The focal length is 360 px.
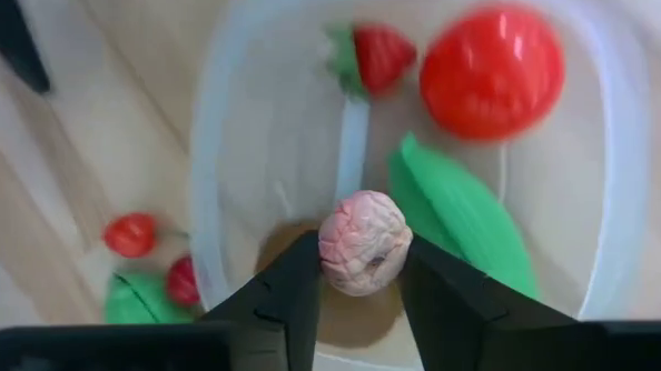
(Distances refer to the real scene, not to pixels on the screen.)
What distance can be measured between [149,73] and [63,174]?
8.0 cm

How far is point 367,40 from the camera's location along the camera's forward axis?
0.158 meters

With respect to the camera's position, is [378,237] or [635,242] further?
[635,242]

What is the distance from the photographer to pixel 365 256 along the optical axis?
87 mm

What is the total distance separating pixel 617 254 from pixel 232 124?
0.201 m

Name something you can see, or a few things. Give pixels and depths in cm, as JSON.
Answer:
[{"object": "red ball", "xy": [491, 71], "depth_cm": 12.4}, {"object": "tupperware", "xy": [246, 130], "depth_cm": 19.2}, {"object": "small strawberry", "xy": [376, 53], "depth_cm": 15.7}]

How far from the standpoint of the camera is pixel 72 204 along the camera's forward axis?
0.689 feet

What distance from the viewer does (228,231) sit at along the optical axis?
194mm

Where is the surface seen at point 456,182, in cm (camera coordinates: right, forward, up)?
(4.6, 13.1, 0.1)

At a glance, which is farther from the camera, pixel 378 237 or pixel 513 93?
pixel 513 93

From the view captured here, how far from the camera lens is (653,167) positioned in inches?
6.46

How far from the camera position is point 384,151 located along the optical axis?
18.2cm

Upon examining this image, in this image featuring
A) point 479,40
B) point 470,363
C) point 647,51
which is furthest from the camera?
point 647,51

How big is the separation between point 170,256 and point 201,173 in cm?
4.9

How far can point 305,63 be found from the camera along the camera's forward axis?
186 mm

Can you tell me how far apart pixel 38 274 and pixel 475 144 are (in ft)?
0.848

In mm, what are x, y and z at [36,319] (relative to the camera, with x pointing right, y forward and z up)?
(-175, 214, -80)

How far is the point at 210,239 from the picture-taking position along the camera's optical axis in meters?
0.195
